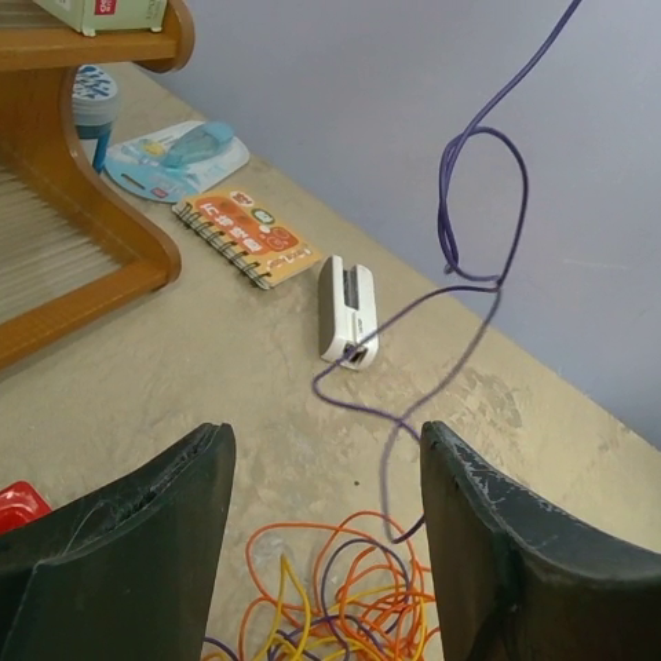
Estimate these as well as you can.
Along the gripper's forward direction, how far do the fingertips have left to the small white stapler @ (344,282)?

27.3 centimeters

